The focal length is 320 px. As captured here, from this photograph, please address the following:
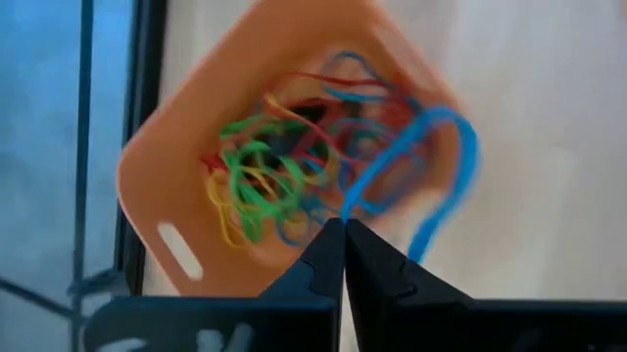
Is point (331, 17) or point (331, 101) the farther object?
point (331, 101)

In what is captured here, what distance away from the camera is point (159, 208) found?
0.24 m

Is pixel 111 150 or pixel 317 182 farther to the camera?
pixel 111 150

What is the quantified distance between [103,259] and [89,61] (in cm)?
91.4

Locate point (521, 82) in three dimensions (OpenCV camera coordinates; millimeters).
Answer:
(133, -63, 204)

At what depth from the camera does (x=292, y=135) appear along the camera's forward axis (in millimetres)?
224

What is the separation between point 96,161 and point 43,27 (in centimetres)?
67.2

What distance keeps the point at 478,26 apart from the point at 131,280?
1.218ft

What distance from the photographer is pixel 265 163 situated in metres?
0.24

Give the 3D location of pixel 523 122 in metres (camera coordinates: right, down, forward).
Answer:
(0.136, -0.037, 0.206)

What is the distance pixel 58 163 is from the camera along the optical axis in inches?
60.65

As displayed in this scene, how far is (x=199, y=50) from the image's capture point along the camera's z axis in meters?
0.29

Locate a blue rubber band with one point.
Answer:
(458, 193)

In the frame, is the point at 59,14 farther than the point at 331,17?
Yes

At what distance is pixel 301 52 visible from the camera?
23.1cm

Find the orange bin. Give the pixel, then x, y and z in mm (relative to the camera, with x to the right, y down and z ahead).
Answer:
[176,167], at (-112, -9, 253)

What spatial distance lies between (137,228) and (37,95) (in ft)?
6.08

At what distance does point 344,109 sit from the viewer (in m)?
0.23

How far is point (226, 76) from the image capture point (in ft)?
0.69
